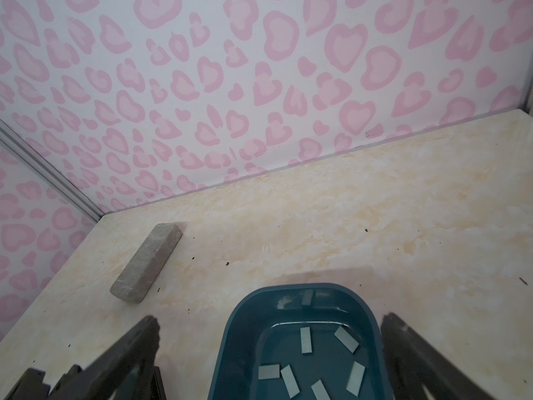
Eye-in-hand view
Would you say the grey block near 135,280 is wider than 0.03 metres? Reply YES or NO.
YES

Where along the depth axis is the grey block near 135,280, counting from the camera (m)? Tell me briefly.
The camera is 0.430 metres from the grey block near 135,280.

